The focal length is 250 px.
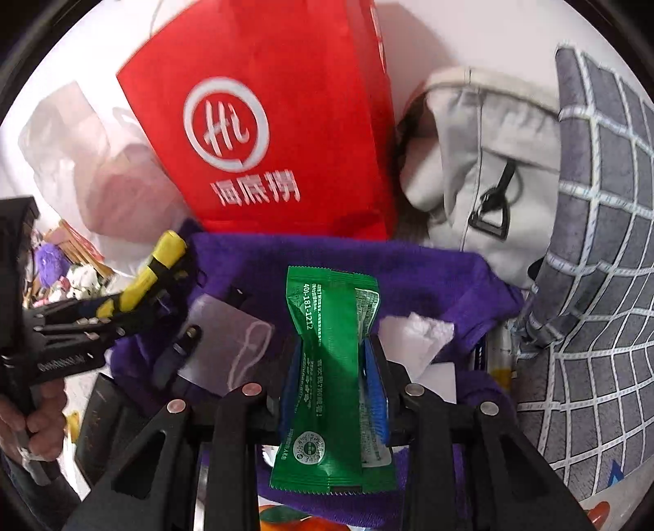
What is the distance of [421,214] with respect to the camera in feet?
0.832

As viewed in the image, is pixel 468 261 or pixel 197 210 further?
pixel 197 210

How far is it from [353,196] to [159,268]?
163 millimetres

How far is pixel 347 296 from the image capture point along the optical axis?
12.9 centimetres

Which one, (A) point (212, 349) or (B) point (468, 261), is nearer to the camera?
(B) point (468, 261)

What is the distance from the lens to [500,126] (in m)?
0.117

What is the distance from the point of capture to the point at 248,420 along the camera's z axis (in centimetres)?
6.4

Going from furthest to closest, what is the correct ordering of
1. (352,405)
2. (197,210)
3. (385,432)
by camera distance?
1. (197,210)
2. (352,405)
3. (385,432)

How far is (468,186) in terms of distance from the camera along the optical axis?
0.166 metres

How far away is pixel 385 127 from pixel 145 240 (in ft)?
1.001

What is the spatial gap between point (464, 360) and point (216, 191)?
0.263m

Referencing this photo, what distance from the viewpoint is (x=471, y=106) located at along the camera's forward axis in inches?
4.74

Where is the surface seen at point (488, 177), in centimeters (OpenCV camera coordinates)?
(11.5, -7.4, 14.9)

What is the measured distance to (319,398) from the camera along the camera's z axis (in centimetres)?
9.7

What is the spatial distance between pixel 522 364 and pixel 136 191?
430mm

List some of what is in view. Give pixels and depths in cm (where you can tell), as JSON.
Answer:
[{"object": "grey checked fabric bag", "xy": [593, 286]}, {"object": "green sachet", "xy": [327, 360], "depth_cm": 10.8}, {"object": "light grey bag", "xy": [482, 163], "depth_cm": 14.7}]

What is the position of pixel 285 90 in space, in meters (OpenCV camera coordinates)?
(-0.031, -0.124, 0.130)

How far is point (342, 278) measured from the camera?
0.144m
